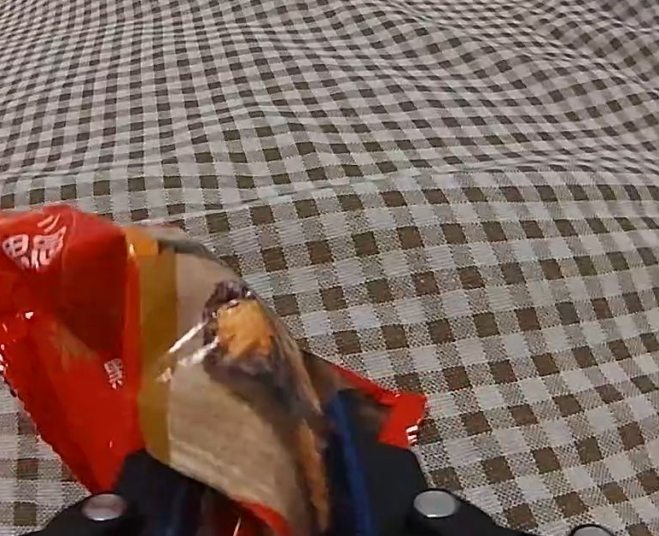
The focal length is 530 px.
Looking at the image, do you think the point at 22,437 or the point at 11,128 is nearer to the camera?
the point at 22,437

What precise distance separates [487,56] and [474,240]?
14.1cm

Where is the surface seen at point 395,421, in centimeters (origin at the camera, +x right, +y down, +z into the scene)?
(1.5, 3.3, 11.0)

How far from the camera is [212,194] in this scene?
0.171 m

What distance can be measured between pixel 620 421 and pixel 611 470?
0.56 inches

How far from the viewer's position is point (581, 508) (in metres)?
0.104

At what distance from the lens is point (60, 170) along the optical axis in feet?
0.613

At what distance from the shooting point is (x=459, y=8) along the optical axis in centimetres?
30.0

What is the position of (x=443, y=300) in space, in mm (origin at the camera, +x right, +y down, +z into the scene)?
(32, 9, 145)

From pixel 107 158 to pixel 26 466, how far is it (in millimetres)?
125

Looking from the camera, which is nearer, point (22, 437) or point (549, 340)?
point (22, 437)

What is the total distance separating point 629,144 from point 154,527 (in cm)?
22.7

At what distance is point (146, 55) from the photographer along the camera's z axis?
0.851 feet

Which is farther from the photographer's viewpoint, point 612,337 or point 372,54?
point 372,54

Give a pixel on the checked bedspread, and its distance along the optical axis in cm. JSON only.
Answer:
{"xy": [532, 134], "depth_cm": 20.2}

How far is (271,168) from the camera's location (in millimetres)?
182

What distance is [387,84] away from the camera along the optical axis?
0.227 m

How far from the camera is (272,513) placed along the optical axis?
75mm
